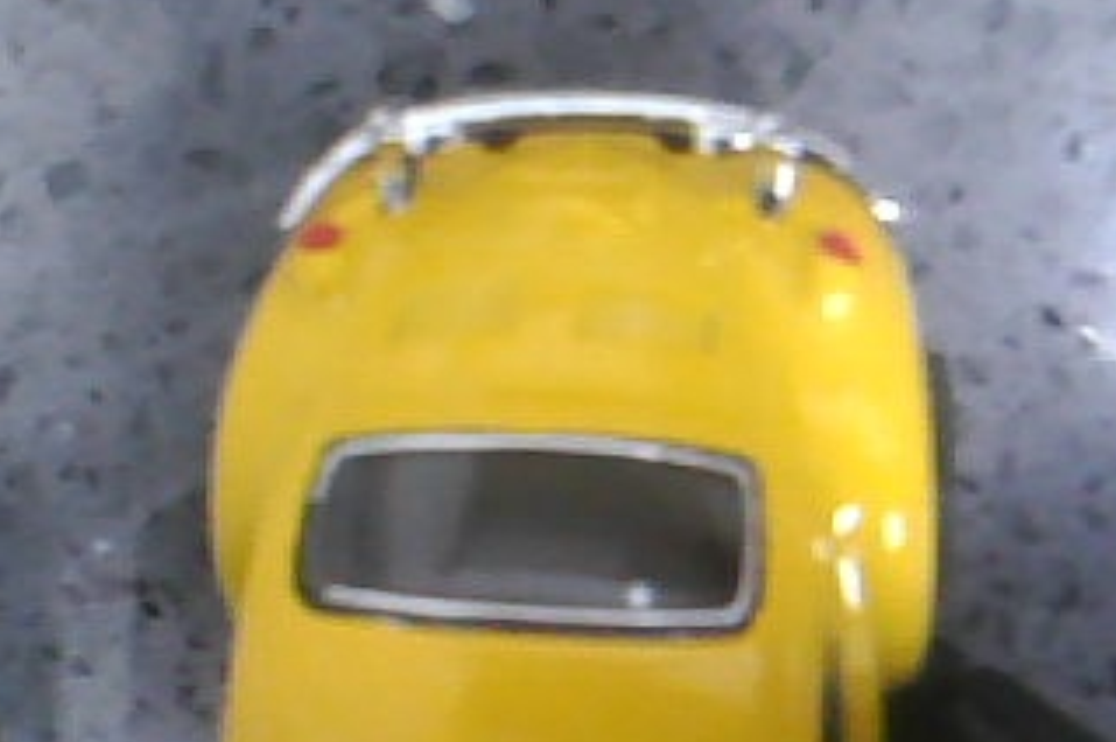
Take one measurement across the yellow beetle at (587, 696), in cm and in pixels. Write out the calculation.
Physical size ≈ 3.5 cm
Edges: (229, 696), (879, 696)
Size in the image = 879 - 229 = 650 px
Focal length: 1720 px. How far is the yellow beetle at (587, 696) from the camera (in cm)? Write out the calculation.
Distance from the camera = focal length × physical size / size in the image = 1720 × 3.5 / 650 = 9.3 cm
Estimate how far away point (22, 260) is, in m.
0.127
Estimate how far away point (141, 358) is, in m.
0.127
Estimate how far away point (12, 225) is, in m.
0.127
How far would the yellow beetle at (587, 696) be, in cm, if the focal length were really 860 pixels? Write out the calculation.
Distance from the camera = focal length × physical size / size in the image = 860 × 3.5 / 650 = 4.6 cm
